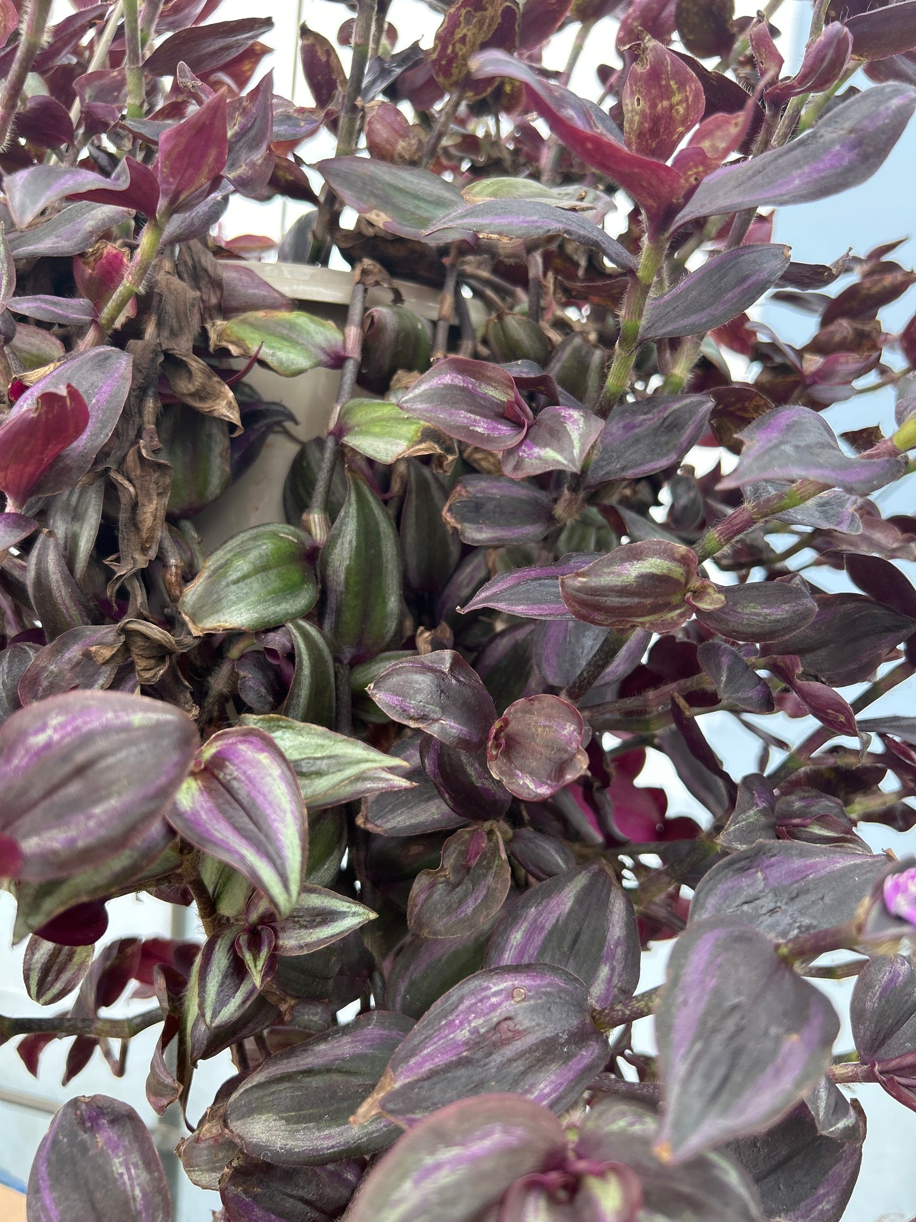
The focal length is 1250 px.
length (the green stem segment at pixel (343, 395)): 0.09 m.
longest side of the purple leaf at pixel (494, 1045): 0.06 m.
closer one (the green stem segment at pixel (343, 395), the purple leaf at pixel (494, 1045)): The purple leaf.
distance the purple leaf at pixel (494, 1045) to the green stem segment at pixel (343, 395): 0.23 m.
